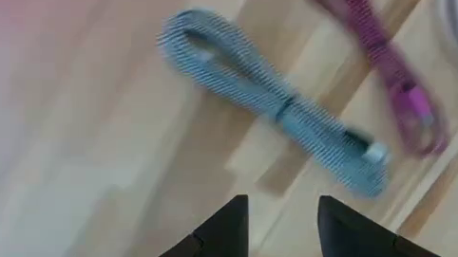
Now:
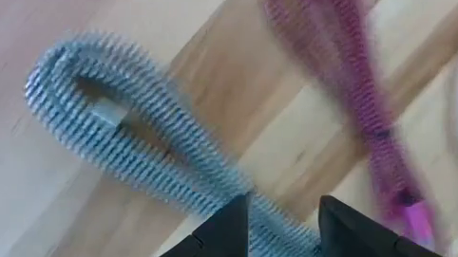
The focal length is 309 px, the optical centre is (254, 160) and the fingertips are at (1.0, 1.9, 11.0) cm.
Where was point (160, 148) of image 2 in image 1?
[236, 71]
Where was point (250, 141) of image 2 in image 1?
[291, 62]
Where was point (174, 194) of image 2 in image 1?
[247, 101]
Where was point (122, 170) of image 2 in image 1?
[215, 86]
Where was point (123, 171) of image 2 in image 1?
[216, 87]
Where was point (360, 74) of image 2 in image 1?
[359, 5]
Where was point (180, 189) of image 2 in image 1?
[252, 95]
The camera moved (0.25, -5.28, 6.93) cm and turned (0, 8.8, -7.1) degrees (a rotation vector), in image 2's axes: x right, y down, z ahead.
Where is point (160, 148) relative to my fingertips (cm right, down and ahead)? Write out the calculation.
In image 1: (236, 71)
Lens distortion: small
Corrected for the turn = (236, 71) rotated by (0, -8.8, 7.1) degrees = (199, 65)
Shift in y = 65 − 148 = -83 px
Pixels from centre = 65 − 160 = -95 px
Depth = (focal length × move down − pixels from centre × move ahead) ÷ shift = (309 × (-5.28) − (-95) × 6.93) ÷ (-83) = (-1631.52 − (-658.35)) ÷ (-83) = -973.17 ÷ (-83) = 11.7 cm
Right of the camera = (x − centre x) × depth ÷ focal length = (160 − 254) × 11.7 ÷ 309 = -3.6 cm
Down from the camera = (y − centre y) × depth ÷ focal length = (148 − 160) × 11.7 ÷ 309 = -0.5 cm
Offset = (right, down, depth) − fingertips = (-3.6, -0.5, 11.7) − (1.0, 1.9, 11.0) = (-4.6, -2.4, 0.7) cm
Is that point where the fingertips would close? no
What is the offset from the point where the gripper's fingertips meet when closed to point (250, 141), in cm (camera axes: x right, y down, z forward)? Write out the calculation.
In image 1: (291, 62)
Lens distortion: small
Corrected for the turn = (291, 62) rotated by (0, -8.8, 7.1) degrees = (255, 65)
Shift in y = 65 − 141 = -76 px
Pixels from centre = 65 − 160 = -95 px
Depth = (focal length × move down − pixels from centre × move ahead) ÷ shift = (309 × (-5.28) − (-95) × 6.93) ÷ (-76) = (-1631.52 − (-658.35)) ÷ (-76) = -973.17 ÷ (-76) = 12.8 cm
Right of the camera = (x − centre x) × depth ÷ focal length = (250 − 254) × 12.8 ÷ 309 = -0.2 cm
Down from the camera = (y − centre y) × depth ÷ focal length = (141 − 160) × 12.8 ÷ 309 = -0.8 cm
Offset = (right, down, depth) − fingertips = (-0.2, -0.8, 12.8) − (1.0, 1.9, 11.0) = (-1.2, -2.7, 1.8) cm
Is that point where the fingertips would close? no
